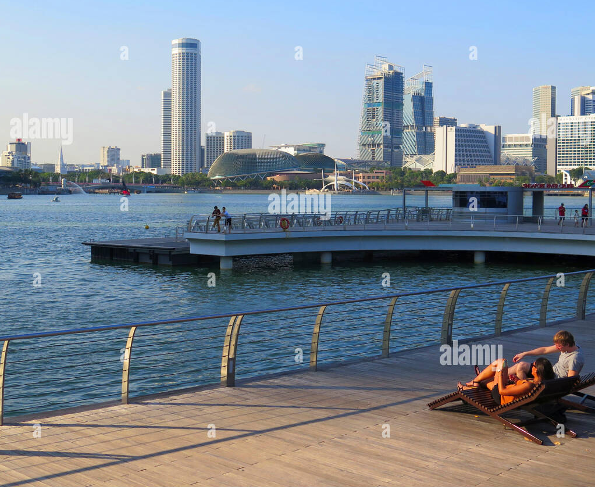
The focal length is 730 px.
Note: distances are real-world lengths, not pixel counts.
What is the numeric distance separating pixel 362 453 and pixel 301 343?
37.1 feet

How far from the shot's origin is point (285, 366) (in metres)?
15.6

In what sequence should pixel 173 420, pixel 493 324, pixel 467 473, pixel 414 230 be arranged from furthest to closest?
pixel 414 230 > pixel 493 324 > pixel 173 420 > pixel 467 473

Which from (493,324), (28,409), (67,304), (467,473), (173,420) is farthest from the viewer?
(67,304)

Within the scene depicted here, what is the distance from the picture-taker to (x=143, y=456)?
21.1ft

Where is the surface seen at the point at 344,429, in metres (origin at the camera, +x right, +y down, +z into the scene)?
(0.48, 1.88, 7.36)

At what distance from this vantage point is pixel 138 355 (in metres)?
17.0

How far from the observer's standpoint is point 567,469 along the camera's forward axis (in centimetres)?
626

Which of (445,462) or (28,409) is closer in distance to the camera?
(445,462)

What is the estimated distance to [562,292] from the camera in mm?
28114

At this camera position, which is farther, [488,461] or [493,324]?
[493,324]

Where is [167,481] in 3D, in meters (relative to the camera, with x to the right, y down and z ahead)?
(-1.03, 1.90, 5.82)

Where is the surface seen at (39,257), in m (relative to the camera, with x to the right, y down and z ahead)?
(-15.76, 0.83, 44.44)

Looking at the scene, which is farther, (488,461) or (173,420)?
(173,420)

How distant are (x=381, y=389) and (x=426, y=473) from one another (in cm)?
299

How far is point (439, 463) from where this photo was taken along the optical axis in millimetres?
6324

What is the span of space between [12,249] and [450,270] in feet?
99.2

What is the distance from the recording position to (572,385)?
7312 millimetres

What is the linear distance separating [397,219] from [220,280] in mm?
16064

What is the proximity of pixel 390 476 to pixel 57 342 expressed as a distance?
48.4ft

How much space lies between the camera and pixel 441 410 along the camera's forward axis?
8041mm

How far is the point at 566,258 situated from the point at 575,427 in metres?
35.0

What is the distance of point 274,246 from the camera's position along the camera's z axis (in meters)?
36.5
